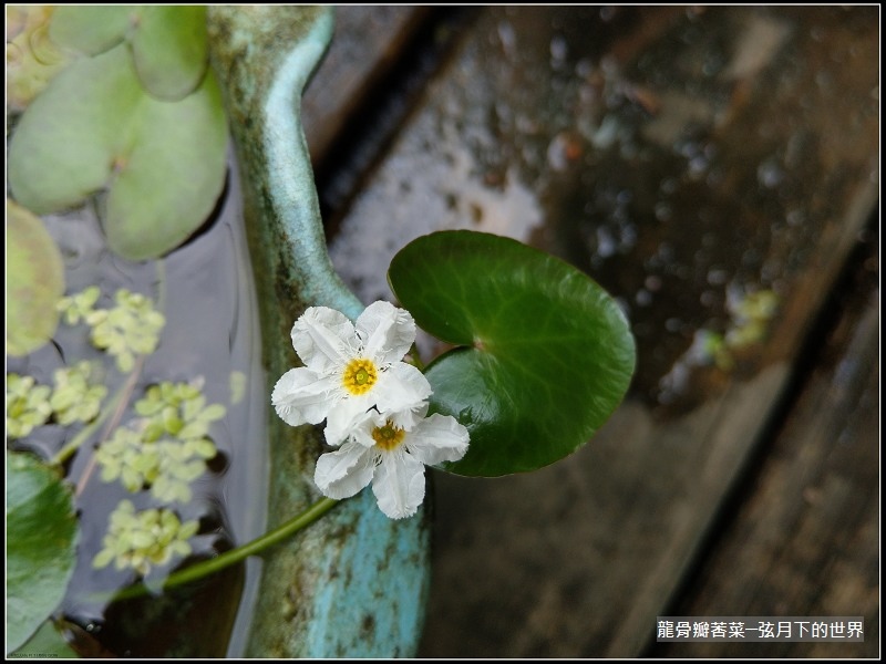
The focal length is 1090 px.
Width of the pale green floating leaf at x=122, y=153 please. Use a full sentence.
Side to side, the width of the pale green floating leaf at x=122, y=153 is about 22 millimetres.
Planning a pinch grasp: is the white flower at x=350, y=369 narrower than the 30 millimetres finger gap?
Yes
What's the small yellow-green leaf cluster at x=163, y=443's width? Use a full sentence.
The small yellow-green leaf cluster at x=163, y=443 has a width of 13 millimetres.
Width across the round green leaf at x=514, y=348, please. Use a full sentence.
The true width of the round green leaf at x=514, y=348 is 22 millimetres.
